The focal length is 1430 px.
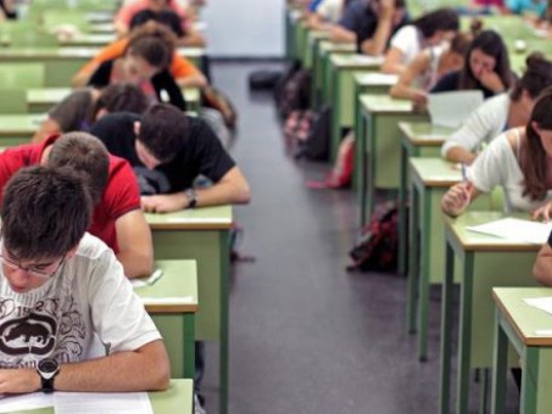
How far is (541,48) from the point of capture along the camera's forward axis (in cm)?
1008

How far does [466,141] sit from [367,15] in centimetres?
456

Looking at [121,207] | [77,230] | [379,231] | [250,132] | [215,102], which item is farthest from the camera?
[250,132]

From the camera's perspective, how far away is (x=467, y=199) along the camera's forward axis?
4.89 metres

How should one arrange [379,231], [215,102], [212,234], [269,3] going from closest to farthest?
[212,234], [379,231], [215,102], [269,3]

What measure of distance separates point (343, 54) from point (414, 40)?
1793 mm

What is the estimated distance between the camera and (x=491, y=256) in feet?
14.9

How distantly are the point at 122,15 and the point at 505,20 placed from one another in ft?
12.1

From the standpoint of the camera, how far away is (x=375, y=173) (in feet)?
24.4

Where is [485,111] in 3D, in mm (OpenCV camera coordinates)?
(840, -384, 5745)

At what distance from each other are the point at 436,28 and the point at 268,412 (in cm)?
365

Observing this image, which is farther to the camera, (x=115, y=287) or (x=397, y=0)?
(x=397, y=0)

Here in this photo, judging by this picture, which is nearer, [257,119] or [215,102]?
[215,102]

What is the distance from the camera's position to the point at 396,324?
242 inches

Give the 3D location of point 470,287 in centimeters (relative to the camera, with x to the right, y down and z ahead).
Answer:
(62, 26, 457)

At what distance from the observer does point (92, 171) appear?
384 cm

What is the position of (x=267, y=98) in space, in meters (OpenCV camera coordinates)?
(-0.08, -1.07, 13.99)

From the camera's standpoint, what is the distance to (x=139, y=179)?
505cm

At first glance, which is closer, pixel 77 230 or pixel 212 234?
pixel 77 230

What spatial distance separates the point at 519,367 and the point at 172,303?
102 cm

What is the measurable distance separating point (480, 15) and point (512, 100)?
8399 millimetres

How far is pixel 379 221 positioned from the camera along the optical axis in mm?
6970

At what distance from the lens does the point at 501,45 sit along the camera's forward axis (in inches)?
248
